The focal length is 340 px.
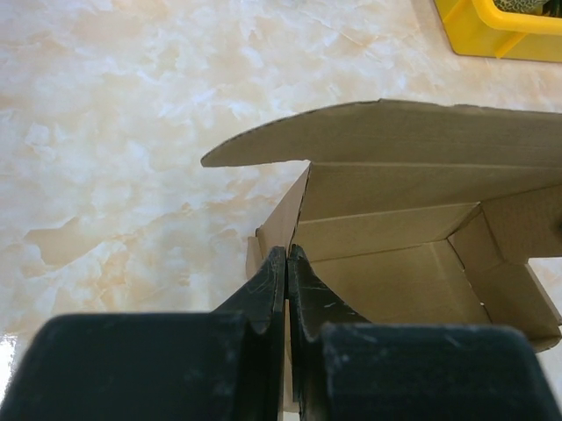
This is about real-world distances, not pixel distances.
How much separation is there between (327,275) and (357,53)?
22.6 cm

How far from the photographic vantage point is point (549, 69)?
422mm

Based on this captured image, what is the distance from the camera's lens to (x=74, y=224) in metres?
0.22

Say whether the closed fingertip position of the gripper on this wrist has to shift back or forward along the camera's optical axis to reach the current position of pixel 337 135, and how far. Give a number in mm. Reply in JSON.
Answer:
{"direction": "back", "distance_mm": 36}

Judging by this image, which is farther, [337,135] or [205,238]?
[205,238]

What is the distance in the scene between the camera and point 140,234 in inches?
9.06

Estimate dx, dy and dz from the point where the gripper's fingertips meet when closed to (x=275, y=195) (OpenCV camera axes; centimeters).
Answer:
(-0.9, -3.1, 11.7)

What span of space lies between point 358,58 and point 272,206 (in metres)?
0.19

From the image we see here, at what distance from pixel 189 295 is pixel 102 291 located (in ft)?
0.17

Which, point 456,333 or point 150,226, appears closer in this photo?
point 456,333

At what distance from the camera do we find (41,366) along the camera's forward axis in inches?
1.24

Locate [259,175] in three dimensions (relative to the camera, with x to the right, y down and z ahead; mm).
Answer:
(-20, -27, 268)

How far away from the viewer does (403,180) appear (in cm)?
16.1

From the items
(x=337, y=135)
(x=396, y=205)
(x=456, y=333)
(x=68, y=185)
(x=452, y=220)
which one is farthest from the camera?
(x=452, y=220)

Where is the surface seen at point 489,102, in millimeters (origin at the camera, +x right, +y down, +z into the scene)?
(223, -119, 372)

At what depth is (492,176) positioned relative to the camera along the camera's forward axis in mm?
170

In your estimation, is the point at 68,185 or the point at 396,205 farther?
the point at 68,185

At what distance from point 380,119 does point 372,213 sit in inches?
4.18

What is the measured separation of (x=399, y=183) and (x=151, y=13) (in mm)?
261

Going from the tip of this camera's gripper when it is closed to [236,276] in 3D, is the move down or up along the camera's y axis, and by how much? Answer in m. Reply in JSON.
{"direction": "down", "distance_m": 0.026}

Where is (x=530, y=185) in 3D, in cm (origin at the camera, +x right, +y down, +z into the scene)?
(13.7, -1.4, 19.0)

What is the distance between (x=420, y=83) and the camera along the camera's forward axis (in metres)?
0.35

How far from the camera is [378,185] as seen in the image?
0.542 feet

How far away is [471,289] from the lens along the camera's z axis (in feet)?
0.88

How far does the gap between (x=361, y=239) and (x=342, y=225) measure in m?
0.03

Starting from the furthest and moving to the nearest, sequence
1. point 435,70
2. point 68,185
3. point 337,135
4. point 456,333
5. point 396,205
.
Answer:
point 435,70 → point 68,185 → point 396,205 → point 337,135 → point 456,333

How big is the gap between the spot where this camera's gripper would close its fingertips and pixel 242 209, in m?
0.11
